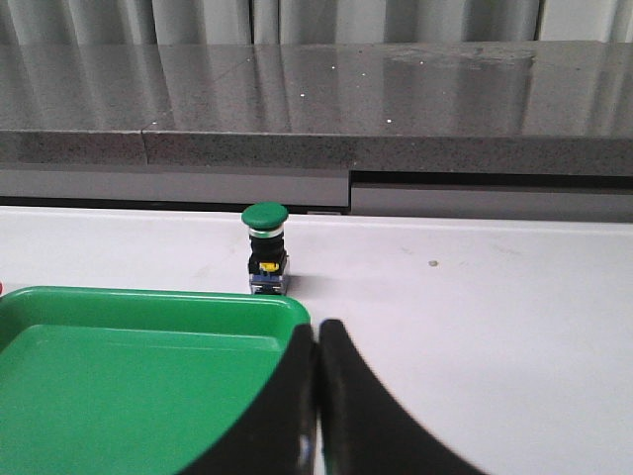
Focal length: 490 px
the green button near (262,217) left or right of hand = Left
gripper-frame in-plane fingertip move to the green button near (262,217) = Left by 46 millimeters, down by 59 millimeters
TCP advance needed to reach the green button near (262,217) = 270 millimeters
